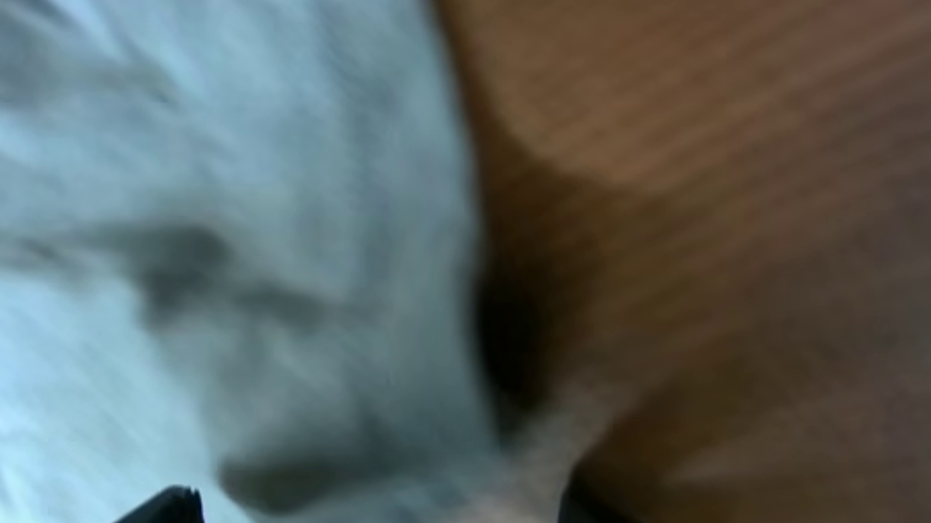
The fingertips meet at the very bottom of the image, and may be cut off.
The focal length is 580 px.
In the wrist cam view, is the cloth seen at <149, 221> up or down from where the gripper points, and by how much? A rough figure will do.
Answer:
up by 4 cm
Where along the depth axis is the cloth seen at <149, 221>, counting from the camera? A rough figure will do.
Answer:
approximately 12 cm
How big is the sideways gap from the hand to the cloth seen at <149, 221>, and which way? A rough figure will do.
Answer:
left by 5 cm
